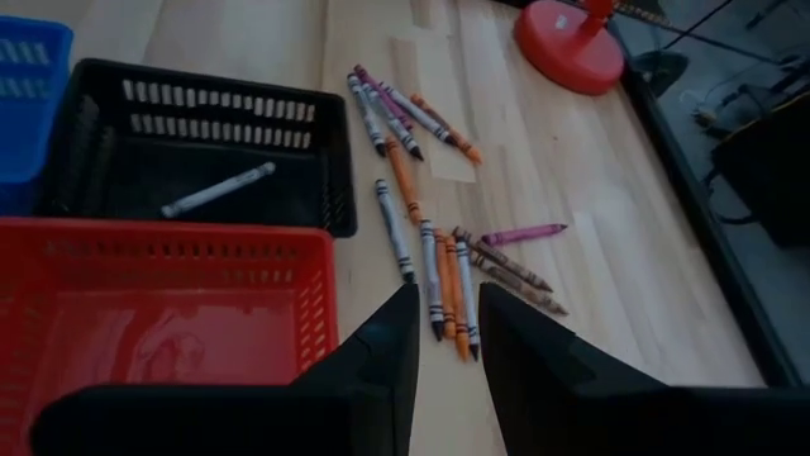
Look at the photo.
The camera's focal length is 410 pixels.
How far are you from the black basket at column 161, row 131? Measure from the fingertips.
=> 25.7 cm
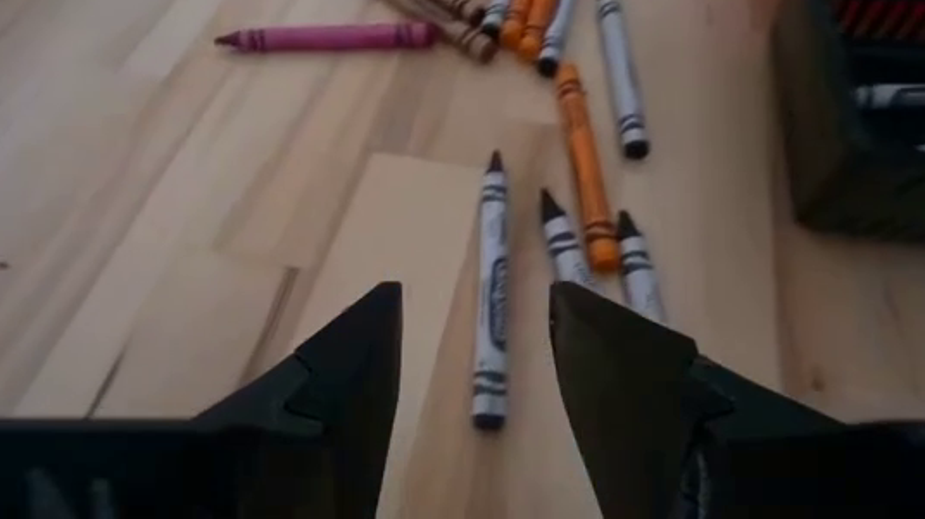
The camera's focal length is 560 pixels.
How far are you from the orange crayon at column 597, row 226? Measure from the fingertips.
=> 7.7 cm
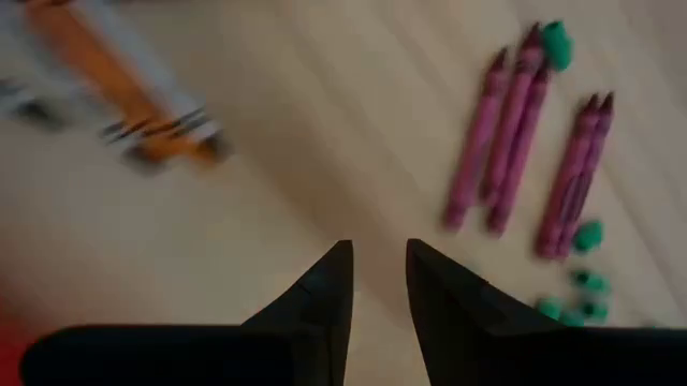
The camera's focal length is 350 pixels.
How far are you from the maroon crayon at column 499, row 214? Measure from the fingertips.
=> 9.5 cm
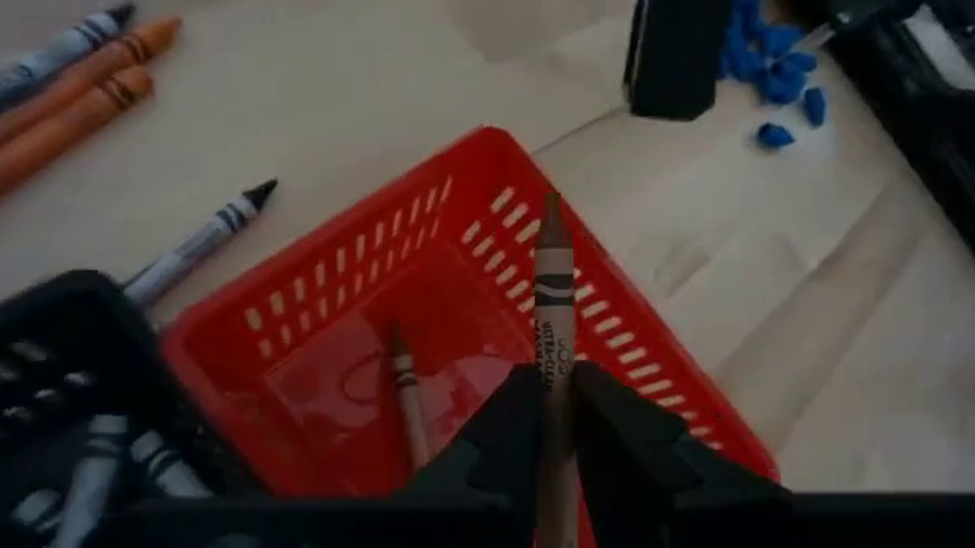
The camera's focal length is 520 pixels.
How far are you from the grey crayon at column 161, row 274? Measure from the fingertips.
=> 13.6 cm
